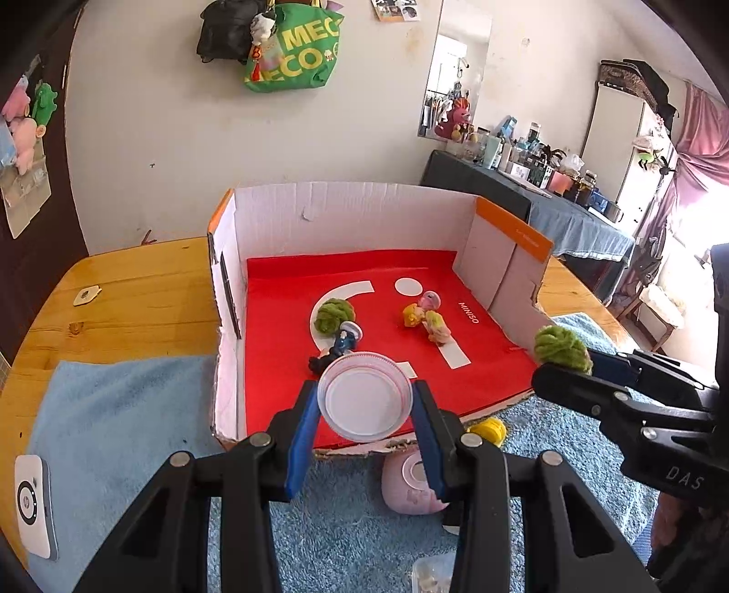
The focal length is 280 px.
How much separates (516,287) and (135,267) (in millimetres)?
499

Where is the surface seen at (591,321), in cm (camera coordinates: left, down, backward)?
(-34.4, 0.7, -32.4)

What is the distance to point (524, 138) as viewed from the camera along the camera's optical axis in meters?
1.127

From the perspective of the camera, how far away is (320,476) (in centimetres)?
15.6

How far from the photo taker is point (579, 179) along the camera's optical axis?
1.073 metres

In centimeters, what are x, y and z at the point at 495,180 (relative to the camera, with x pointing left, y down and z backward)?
(-46.1, -48.7, -83.5)

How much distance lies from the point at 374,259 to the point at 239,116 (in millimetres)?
1052

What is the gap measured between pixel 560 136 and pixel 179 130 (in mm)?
2093

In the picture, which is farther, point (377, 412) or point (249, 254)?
point (249, 254)

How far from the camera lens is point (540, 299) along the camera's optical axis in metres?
0.357

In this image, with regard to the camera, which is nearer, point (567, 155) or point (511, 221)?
point (511, 221)

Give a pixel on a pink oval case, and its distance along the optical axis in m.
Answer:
(408, 483), 0.140 m

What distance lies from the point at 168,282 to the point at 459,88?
4.728 feet

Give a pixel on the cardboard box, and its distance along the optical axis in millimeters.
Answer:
[364,210], 282 millimeters

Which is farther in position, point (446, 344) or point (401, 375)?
point (446, 344)

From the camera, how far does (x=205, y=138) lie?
0.849 meters

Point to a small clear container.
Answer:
(430, 575)

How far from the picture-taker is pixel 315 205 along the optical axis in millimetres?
263

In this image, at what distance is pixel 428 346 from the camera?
0.251m

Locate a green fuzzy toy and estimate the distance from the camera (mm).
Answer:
(333, 314), 233 mm

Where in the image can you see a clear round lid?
(364, 395)

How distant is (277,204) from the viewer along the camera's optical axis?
249mm
